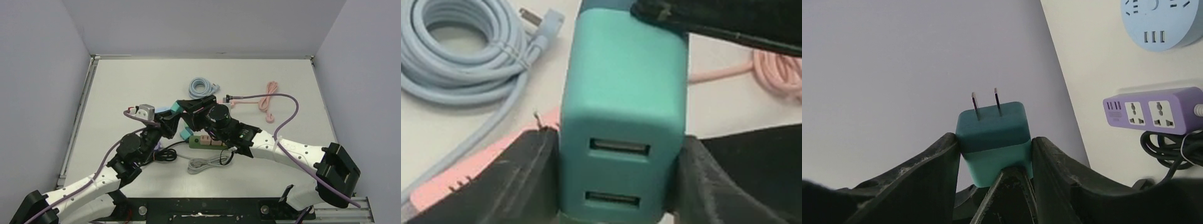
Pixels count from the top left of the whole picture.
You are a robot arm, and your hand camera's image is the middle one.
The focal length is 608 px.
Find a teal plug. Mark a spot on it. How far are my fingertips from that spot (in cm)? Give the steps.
Where the fingertips would meet: pixel (617, 141), depth ≈ 15.0 cm
Teal plug: pixel (623, 107), depth ≈ 12.2 cm
Forward = object depth − fingertip depth = 12.2 − 15.0 = -2.8 cm
Right of the fingertips ≈ 0.2 cm
Down from the fingertips ≈ -1.0 cm
Straight-line distance = √(forward² + right² + down²) = √((-2.8)² + 0.2² + (-1.0)²) = 3.0 cm
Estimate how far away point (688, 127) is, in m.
0.503
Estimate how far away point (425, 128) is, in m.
0.416
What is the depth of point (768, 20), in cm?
12.6
